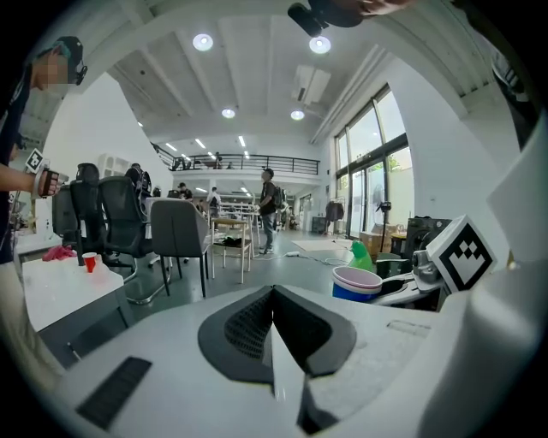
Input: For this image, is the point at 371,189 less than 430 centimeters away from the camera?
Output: yes
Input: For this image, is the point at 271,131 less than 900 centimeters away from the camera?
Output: yes
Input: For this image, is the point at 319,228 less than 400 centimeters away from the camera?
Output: no
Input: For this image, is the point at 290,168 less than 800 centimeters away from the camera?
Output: yes
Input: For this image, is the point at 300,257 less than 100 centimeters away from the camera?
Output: no
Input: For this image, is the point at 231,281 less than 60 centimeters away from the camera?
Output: no
